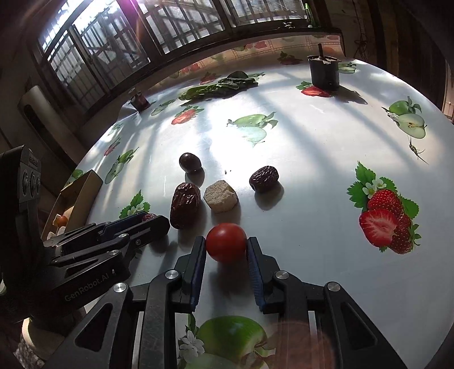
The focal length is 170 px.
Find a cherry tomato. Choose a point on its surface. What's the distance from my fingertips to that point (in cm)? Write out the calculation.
Where the fingertips would meet: pixel (225, 244), depth ≈ 12.9 cm
Cherry tomato: pixel (226, 240), depth ≈ 11.0 cm
Forward = object depth - fingertip depth = 11.0 - 12.9 = -1.9 cm
Right of the fingertips ≈ 0.0 cm
Down from the fingertips ≈ -0.8 cm
Distance = sqrt(forward^2 + right^2 + down^2) = sqrt((-1.9)^2 + 0.0^2 + (-0.8)^2) = 2.1 cm
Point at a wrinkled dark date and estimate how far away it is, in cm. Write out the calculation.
Position in the image: (186, 196)
Edges: (179, 228), (190, 183)
Size in pixels = sqrt((190 - 179)^2 + (228 - 183)^2) = 46 px
Real size ≈ 4.3 cm
Depth = focal length * real size / size in pixels = 170 * 4.3 / 46 = 15.9 cm
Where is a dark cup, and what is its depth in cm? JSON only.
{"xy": [323, 67], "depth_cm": 20.3}
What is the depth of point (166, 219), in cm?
15.1
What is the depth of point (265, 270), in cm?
8.2
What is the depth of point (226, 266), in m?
0.126
